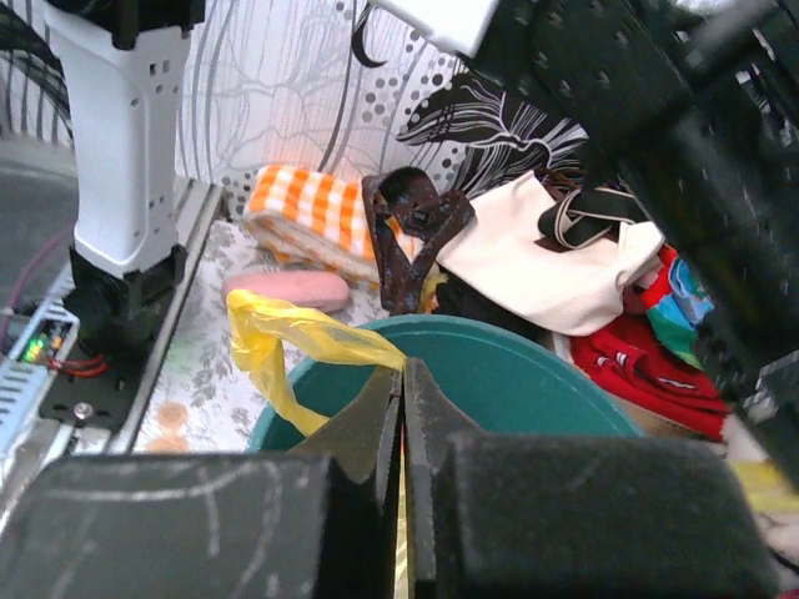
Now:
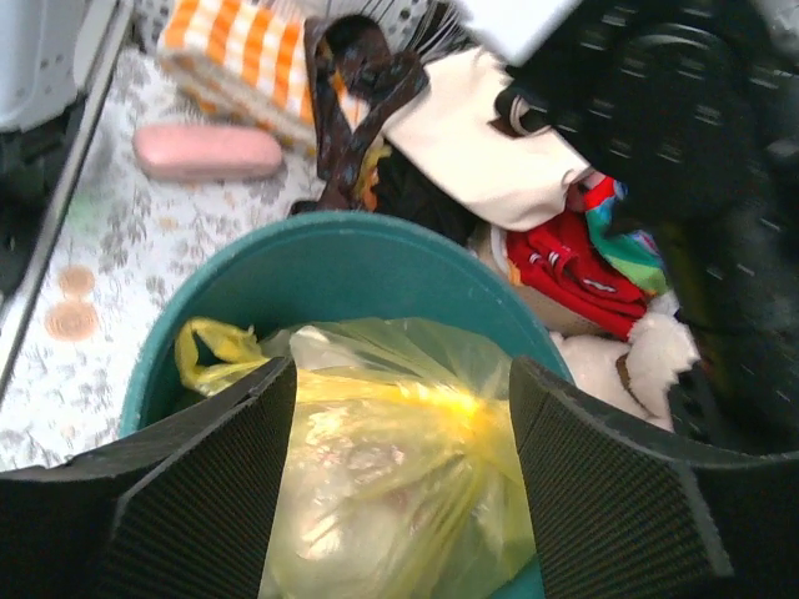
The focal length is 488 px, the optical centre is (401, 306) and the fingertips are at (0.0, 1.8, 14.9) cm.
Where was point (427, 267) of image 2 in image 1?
[498, 363]
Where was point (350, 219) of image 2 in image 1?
[422, 320]
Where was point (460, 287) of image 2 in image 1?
[532, 379]
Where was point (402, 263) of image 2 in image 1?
[475, 362]
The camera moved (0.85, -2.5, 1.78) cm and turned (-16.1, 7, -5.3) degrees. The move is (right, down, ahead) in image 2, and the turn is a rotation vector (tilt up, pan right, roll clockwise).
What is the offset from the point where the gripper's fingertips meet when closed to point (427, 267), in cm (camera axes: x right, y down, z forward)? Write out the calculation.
Match in image 1: (498, 363)
Lens distortion: small
Corrected for the turn = (498, 363) rotated by (16.1, -7, 5.3) degrees = (438, 231)
Parallax in y = 231 - 267 = -36 px
Pixels from centre = 231 - 306 = -75 px
Depth = (focal length * move down - pixels from centre * move ahead) / parallax = (488 * (-2.5) - (-75) * 1.78) / (-36) = (-1220 - (-133.5)) / (-36) = -1086.5 / (-36) = 30.2 cm
Right of the camera = (x - centre x) * depth / focal length = (427 - 401) * 30.2 / 488 = 1.6 cm
Down from the camera = (y - centre y) * depth / focal length = (267 - 306) * 30.2 / 488 = -2.4 cm
Offset = (right, down, depth) - fingertips = (1.6, -2.4, 30.2) - (0.0, 1.8, 14.9) = (1.6, -4.2, 15.3) cm
Between the fingers? no
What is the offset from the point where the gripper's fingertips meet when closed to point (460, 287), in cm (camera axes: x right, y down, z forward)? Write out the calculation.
Match in image 1: (532, 379)
Lens distortion: small
Corrected for the turn = (532, 379) rotated by (16.1, -7, 5.3) degrees = (468, 250)
Parallax in y = 250 - 287 = -37 px
Pixels from centre = 250 - 306 = -56 px
Depth = (focal length * move down - pixels from centre * move ahead) / parallax = (488 * (-2.5) - (-56) * 1.78) / (-37) = (-1220 - (-99.68)) / (-37) = -1120.32 / (-37) = 30.3 cm
Right of the camera = (x - centre x) * depth / focal length = (460 - 401) * 30.3 / 488 = 3.7 cm
Down from the camera = (y - centre y) * depth / focal length = (287 - 306) * 30.3 / 488 = -1.2 cm
Offset = (right, down, depth) - fingertips = (3.7, -1.2, 30.3) - (0.0, 1.8, 14.9) = (3.7, -3.0, 15.4) cm
Between the fingers? no
